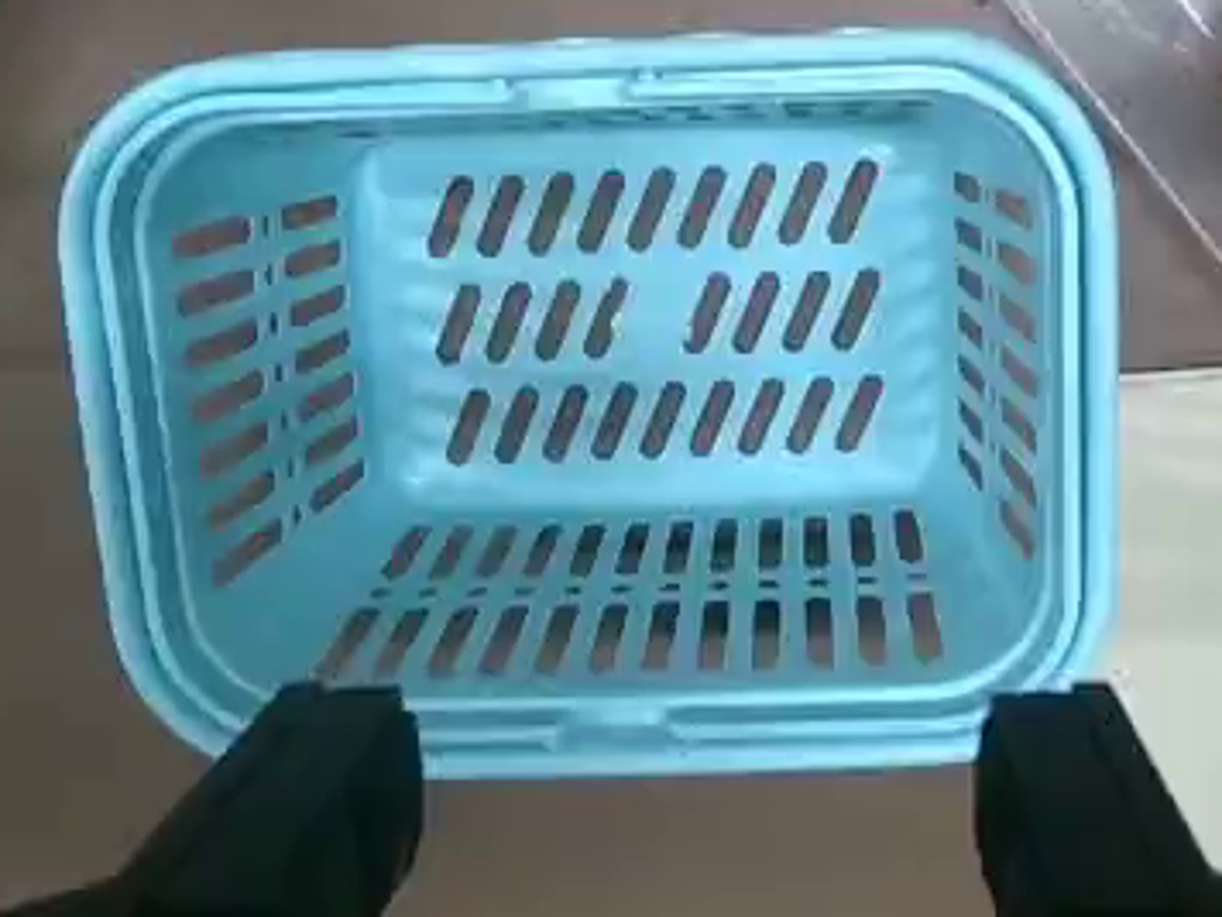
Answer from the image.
Operator: Tell me how wide the basket at <626, 403> is.
(A) 5.9 inches (B) 12.5 inches
Robot: (B) 12.5 inches
Operator: Find the distance between the basket at <626, 403> and the camera.
(A) 47.7 inches (B) 97.5 inches (C) 199.2 inches (D) 23.3 inches
Robot: (D) 23.3 inches
